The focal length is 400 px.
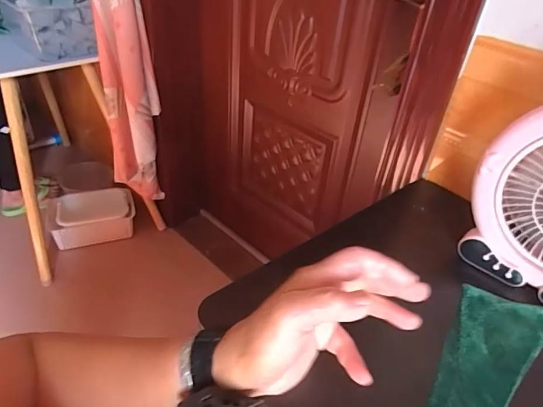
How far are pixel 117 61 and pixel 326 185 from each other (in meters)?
0.71

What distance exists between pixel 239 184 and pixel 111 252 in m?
0.57

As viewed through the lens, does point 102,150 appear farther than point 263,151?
Yes

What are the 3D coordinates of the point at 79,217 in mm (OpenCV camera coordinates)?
(-712, 51, 1498)

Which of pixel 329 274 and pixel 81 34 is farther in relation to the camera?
pixel 81 34

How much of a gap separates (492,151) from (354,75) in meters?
0.56

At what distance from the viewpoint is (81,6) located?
1105 millimetres

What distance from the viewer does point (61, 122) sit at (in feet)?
6.73

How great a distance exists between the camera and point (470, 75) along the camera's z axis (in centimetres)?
61.7

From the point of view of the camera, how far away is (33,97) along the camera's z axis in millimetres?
2041

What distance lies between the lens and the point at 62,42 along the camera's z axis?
1.11m

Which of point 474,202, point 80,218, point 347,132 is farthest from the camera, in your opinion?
point 80,218

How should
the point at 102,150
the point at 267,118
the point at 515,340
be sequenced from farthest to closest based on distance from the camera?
the point at 102,150
the point at 267,118
the point at 515,340

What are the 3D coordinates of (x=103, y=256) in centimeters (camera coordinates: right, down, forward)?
(-65.8, 20.7, 157.6)

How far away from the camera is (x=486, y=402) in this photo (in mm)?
257

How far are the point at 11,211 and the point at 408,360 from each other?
5.358ft

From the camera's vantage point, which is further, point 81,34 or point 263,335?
point 81,34

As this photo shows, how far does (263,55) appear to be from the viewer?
1.18m

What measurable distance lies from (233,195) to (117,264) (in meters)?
0.53

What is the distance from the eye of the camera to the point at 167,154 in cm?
173.0

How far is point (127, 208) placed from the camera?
1582 millimetres

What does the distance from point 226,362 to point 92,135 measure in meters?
2.03

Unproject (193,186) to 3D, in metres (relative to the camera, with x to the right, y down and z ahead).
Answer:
(-0.338, -0.075, 1.744)
